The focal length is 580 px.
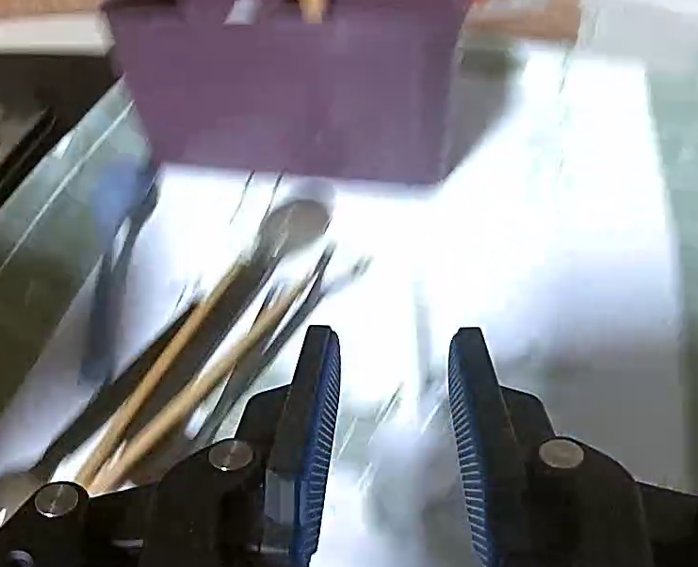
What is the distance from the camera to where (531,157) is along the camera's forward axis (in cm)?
32.4

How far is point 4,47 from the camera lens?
472 millimetres

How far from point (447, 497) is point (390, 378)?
0.058 m

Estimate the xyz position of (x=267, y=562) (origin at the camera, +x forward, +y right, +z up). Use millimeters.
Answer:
(70, -11, -37)

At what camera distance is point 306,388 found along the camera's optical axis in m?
0.099

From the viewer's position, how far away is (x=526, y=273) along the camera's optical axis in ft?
0.899

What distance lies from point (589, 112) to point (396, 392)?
0.234m

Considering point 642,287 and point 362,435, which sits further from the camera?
point 642,287

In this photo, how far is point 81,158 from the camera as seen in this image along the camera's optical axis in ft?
1.082

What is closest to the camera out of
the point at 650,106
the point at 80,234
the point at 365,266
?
the point at 365,266

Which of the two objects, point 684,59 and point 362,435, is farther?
point 684,59

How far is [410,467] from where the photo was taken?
0.725 ft

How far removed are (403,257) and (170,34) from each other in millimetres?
160

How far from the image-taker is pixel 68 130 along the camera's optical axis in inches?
14.26

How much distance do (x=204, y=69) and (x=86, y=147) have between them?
0.390ft

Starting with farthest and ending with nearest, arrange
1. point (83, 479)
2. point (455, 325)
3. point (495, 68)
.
point (495, 68) → point (455, 325) → point (83, 479)

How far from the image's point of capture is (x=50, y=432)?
23.4 cm

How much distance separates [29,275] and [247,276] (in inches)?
4.92

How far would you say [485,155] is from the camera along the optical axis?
32.7cm

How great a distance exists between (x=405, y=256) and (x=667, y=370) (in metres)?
0.138

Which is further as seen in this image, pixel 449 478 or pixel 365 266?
pixel 365 266

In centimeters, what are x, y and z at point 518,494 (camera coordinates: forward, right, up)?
(7.6, 2.3, -3.1)

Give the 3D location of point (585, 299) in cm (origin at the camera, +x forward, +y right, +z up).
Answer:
(26.1, 11.2, -1.0)
